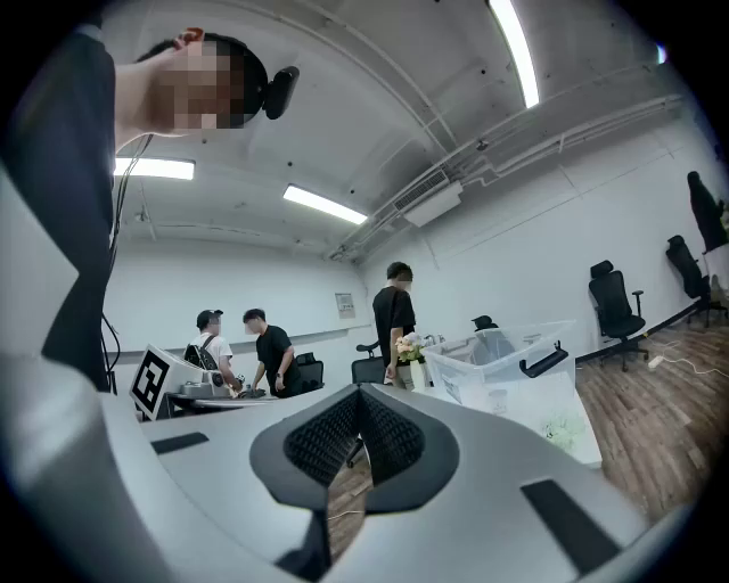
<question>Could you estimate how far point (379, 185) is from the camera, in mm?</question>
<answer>2558 millimetres</answer>
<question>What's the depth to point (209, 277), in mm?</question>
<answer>2054 millimetres</answer>
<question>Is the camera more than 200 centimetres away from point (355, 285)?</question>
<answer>Yes</answer>
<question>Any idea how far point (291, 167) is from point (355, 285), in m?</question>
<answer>2.692 metres</answer>
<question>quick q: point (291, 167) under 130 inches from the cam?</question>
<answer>Yes</answer>
